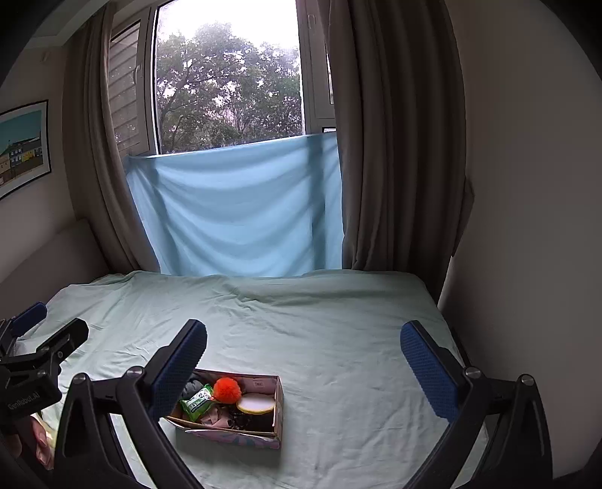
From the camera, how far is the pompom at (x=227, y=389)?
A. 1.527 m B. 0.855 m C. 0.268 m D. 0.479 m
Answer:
D. 0.479 m
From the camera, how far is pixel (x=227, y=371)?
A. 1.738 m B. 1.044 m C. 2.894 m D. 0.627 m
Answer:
D. 0.627 m
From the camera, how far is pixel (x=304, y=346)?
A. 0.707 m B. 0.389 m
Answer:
A. 0.707 m
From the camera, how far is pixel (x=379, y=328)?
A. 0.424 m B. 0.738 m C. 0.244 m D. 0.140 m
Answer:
B. 0.738 m
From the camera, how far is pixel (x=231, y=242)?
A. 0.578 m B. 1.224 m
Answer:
B. 1.224 m
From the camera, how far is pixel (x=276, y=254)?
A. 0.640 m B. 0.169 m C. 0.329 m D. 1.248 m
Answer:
D. 1.248 m
